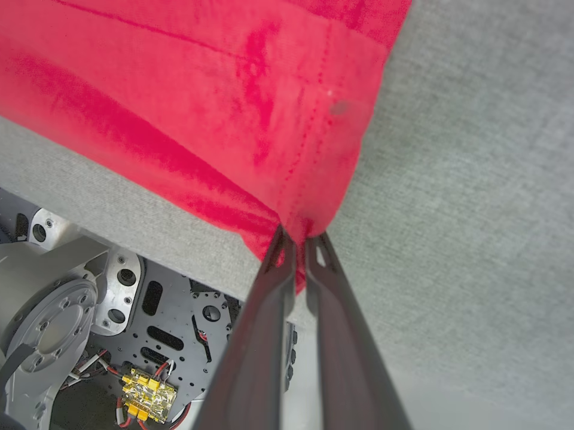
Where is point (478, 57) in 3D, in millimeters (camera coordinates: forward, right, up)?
(88, 60, 50)

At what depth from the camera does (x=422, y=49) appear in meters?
0.090

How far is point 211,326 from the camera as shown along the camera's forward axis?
0.396 metres

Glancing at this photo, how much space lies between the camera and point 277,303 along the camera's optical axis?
72 mm

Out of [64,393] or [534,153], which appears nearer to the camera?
[534,153]

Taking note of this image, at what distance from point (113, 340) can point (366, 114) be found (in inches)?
20.11

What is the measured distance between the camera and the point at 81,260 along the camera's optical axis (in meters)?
0.366

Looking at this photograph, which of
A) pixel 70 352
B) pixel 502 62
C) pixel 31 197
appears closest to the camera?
pixel 502 62

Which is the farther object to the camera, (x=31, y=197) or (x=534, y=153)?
(x=31, y=197)

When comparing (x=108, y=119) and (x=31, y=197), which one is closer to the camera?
(x=108, y=119)

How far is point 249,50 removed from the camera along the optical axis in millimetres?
94

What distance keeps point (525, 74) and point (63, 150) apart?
18.9cm

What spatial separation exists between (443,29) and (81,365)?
0.576 metres

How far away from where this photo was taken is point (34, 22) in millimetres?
107

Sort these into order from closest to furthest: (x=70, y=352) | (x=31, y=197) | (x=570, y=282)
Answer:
1. (x=570, y=282)
2. (x=31, y=197)
3. (x=70, y=352)

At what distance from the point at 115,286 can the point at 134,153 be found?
369 millimetres

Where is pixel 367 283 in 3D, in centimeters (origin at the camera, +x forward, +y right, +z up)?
(12.8, 3.5, -3.0)

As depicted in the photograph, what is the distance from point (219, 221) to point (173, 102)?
0.162ft

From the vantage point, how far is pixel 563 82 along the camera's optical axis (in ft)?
0.282

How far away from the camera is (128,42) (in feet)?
0.338

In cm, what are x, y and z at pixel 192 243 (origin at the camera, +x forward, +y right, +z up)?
(14.9, -4.7, -1.4)

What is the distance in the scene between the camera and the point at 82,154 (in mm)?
135
